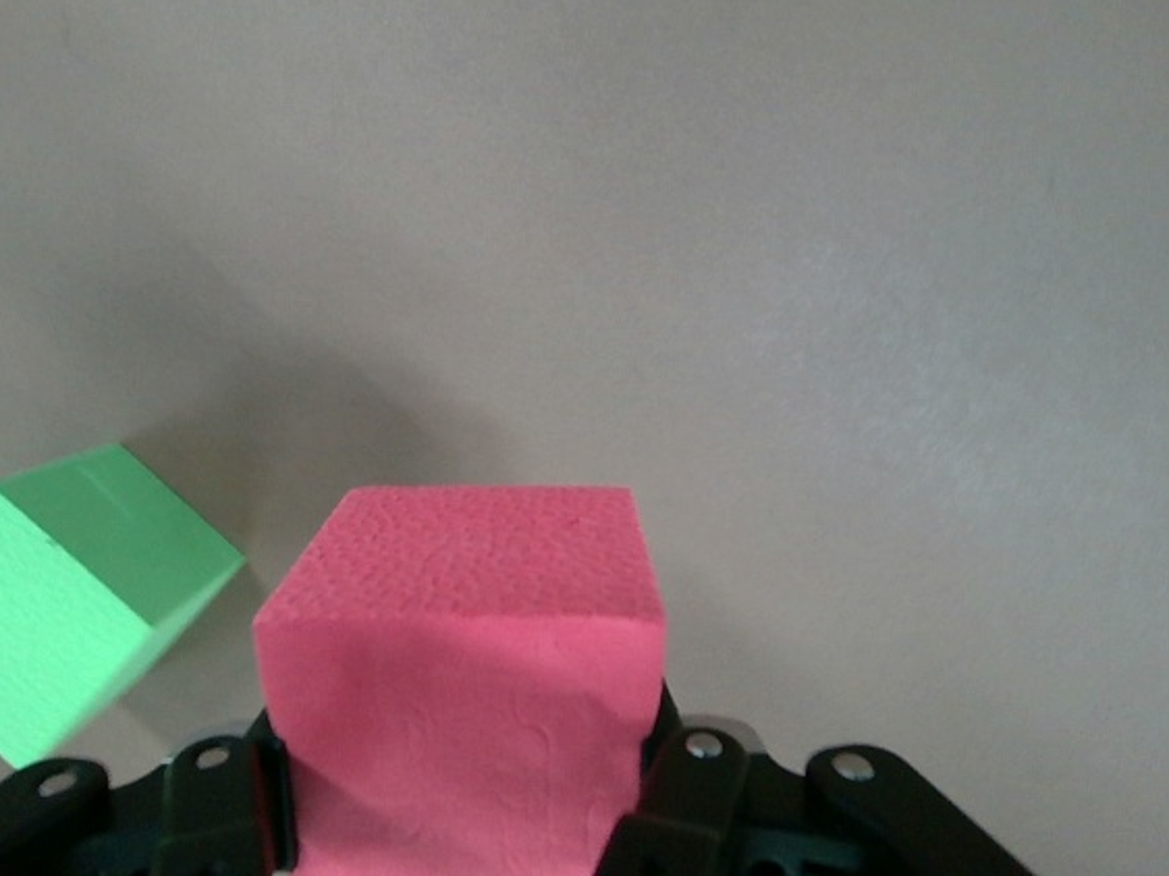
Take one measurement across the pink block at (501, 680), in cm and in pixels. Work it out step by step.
Real size ~ 5.8 cm
Opposite edges: (262, 680), (661, 680)
Size in the image = 661 - 262 = 399 px
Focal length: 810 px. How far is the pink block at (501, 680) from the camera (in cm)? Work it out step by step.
Depth = focal length * real size / size in the image = 810 * 5.8 / 399 = 11.8 cm
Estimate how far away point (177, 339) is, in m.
0.27
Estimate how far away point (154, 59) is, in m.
0.26
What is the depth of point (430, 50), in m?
0.26
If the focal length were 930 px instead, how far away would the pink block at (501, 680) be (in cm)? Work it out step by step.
Depth = focal length * real size / size in the image = 930 * 5.8 / 399 = 13.5 cm
